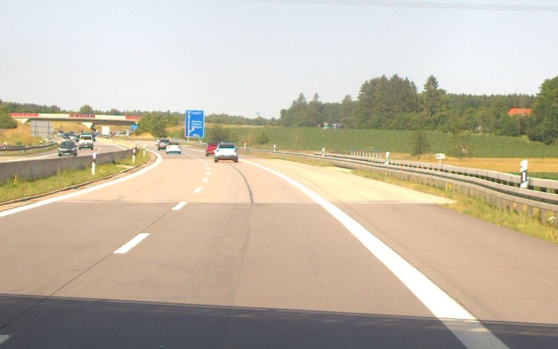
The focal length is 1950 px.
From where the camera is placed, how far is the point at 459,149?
75549mm

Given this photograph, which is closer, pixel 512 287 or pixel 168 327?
pixel 168 327

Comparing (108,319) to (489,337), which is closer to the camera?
(489,337)

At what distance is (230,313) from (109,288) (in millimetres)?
2978

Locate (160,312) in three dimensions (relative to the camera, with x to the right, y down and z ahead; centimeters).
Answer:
(-107, 125, 1771)

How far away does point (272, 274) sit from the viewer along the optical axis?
22.8 m

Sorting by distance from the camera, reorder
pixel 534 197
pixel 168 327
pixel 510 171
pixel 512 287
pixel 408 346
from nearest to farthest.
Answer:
pixel 408 346, pixel 168 327, pixel 512 287, pixel 534 197, pixel 510 171

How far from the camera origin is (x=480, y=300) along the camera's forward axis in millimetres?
19092

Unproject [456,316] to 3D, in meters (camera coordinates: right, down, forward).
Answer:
(1.60, 1.28, 17.64)

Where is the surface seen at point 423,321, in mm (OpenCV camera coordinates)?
(1251, 1267, 16838)

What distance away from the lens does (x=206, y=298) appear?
1937 cm

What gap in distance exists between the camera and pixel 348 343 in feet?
49.5

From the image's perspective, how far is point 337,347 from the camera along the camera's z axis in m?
14.8

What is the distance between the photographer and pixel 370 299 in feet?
62.3

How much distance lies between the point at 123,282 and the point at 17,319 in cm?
454

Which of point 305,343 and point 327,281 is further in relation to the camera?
point 327,281

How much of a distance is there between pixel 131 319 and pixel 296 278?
5417 millimetres

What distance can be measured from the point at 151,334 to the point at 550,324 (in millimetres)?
3526

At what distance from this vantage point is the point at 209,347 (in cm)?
1472

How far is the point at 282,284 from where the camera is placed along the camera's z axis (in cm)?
2128

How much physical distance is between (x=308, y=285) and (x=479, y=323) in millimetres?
4663

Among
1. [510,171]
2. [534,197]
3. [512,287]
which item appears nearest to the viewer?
[512,287]

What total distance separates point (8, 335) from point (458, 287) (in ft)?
22.8
